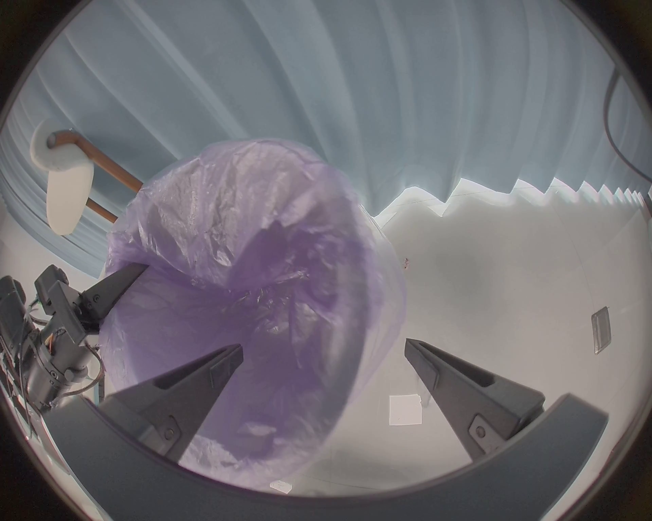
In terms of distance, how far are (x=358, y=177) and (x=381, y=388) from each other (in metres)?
0.54

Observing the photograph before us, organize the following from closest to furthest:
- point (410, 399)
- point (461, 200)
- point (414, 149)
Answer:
point (410, 399) → point (414, 149) → point (461, 200)

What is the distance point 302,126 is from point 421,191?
0.46 metres

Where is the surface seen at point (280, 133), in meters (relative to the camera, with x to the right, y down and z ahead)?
(-0.106, -0.296, 0.349)

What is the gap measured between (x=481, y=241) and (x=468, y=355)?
31.8cm

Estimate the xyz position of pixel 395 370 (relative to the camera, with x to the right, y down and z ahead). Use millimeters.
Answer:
(168, 267, 366)

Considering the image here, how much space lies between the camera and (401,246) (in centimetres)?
51.1

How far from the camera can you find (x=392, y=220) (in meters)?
0.57

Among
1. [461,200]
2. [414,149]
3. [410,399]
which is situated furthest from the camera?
[461,200]

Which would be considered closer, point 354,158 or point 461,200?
point 354,158

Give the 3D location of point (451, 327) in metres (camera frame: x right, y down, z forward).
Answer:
(0.306, 0.163, 0.358)

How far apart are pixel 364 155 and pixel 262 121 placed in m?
0.24

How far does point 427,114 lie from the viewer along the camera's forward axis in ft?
0.97

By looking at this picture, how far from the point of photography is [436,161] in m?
0.39

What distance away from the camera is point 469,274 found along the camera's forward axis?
15.35 inches

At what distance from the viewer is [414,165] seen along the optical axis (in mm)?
460

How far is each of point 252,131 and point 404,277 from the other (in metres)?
0.52

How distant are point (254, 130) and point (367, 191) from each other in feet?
1.06

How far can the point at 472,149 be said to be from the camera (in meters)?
0.36

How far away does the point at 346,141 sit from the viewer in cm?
35.5

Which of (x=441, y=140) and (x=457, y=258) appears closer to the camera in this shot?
(x=441, y=140)

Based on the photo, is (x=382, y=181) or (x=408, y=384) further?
(x=382, y=181)

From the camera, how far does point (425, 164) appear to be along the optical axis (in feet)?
1.40
